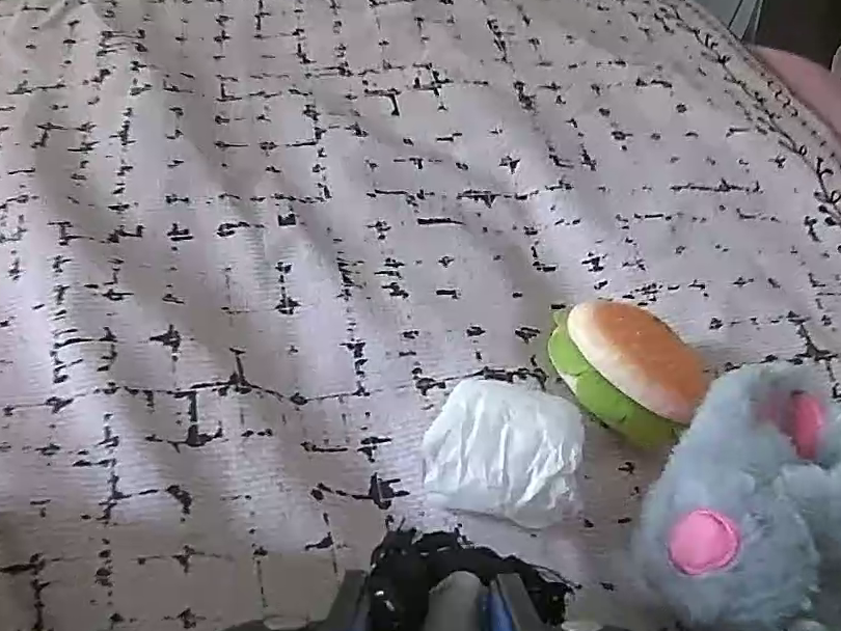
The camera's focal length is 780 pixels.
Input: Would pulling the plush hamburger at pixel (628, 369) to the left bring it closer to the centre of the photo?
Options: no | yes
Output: yes
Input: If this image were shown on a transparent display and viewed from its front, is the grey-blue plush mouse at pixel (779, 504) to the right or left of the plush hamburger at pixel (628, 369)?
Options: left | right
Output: right
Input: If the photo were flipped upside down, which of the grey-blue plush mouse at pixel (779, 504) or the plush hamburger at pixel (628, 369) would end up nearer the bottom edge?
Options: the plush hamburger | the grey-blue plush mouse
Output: the plush hamburger
